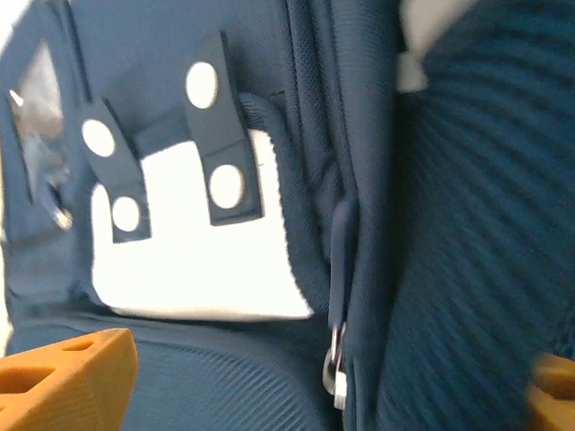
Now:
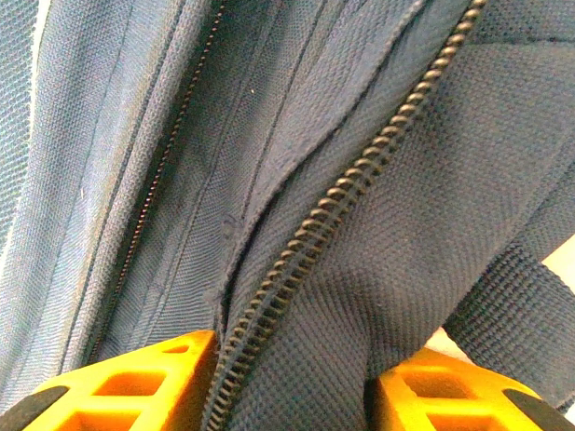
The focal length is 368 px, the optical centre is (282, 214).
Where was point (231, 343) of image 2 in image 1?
moved
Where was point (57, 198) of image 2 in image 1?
out of view
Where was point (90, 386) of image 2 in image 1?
on the gripper
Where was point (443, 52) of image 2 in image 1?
out of view
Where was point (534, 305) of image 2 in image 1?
out of view
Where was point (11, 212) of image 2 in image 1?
out of view
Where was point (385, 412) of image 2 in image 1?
on the gripper
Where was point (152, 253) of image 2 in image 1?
out of view
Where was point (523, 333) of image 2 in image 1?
out of view
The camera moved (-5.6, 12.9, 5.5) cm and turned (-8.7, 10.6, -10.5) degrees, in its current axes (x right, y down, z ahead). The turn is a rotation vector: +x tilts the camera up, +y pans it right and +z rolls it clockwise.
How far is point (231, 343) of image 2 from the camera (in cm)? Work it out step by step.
Same point in image 1: it moved, so can't triangulate
Estimated depth ≈ 6.0 cm
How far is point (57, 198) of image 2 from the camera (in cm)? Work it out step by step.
Same point in image 1: out of view, so can't triangulate
Estimated depth ≈ 12.1 cm
